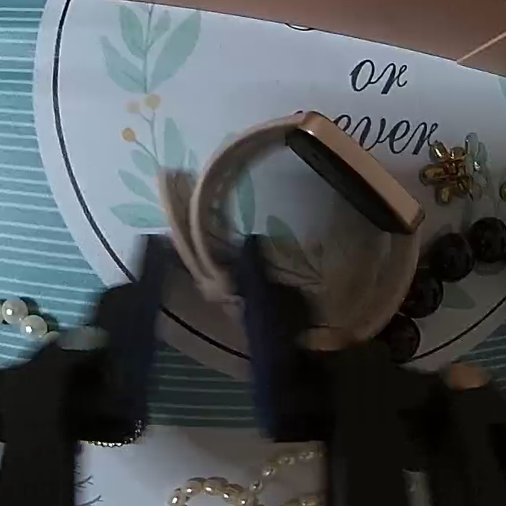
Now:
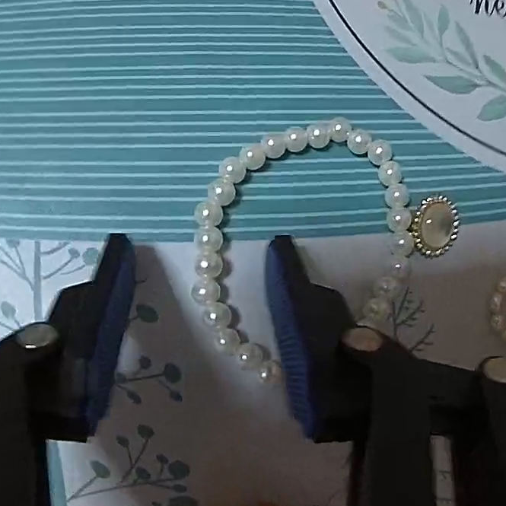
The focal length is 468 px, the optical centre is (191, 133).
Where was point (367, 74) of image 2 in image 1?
[75, 238]
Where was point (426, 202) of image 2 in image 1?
hidden
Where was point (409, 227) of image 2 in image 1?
hidden
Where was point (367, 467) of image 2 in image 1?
on the gripper
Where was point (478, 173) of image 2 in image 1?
[194, 375]
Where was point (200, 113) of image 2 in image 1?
out of view
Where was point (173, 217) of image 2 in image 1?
out of view
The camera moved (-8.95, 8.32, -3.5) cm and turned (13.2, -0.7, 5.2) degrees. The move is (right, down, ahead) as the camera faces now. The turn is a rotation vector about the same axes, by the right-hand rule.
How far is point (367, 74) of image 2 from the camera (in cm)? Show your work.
Same point in image 1: (75, 238)
Lens distortion: too large to triangulate
Depth: about 15.5 cm
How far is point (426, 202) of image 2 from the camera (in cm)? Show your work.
Same point in image 1: hidden, so can't triangulate
Depth: about 13.3 cm
